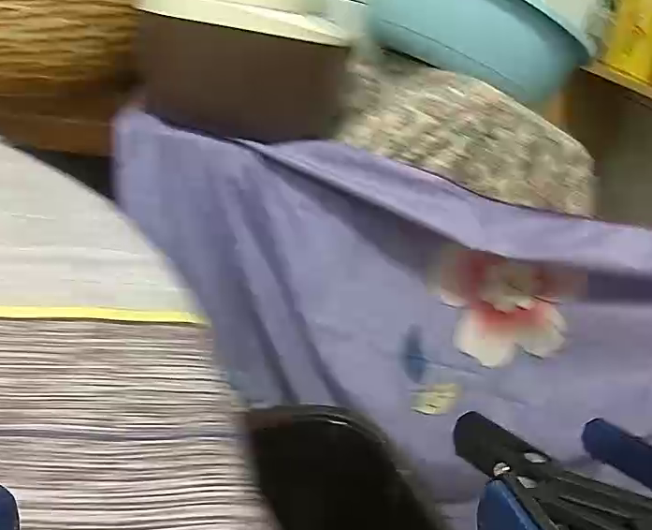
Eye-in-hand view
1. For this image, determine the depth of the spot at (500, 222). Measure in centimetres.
The spot at (500, 222) sits about 53.0cm away.
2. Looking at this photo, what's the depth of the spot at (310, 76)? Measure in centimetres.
Around 57.7cm.
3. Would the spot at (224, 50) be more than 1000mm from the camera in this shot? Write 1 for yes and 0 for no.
0
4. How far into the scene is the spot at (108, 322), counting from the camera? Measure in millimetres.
Looks like 286mm.
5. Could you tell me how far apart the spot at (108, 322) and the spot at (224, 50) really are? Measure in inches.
Looks like 13.7in.
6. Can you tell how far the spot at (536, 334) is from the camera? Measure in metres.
Looks like 0.540m.
